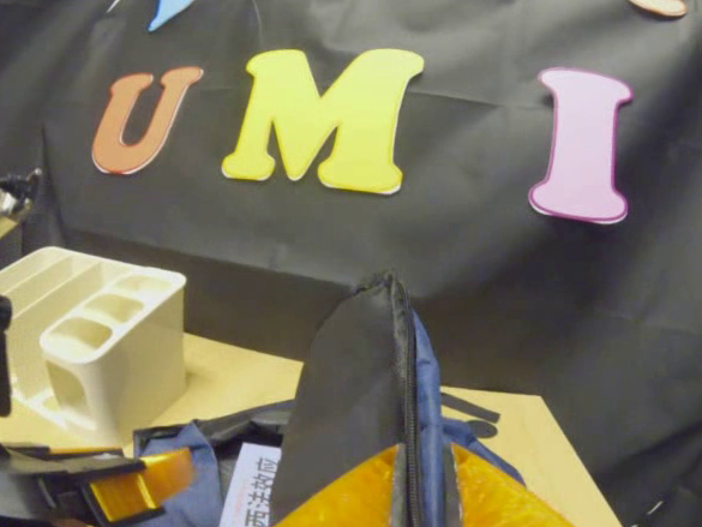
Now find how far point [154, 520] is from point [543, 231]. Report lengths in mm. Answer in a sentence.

The distance from point [543, 231] to point [154, 520] is 653mm.

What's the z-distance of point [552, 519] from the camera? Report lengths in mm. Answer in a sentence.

The camera sees point [552, 519] at a depth of 69mm.

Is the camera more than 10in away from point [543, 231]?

yep

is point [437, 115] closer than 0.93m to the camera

yep

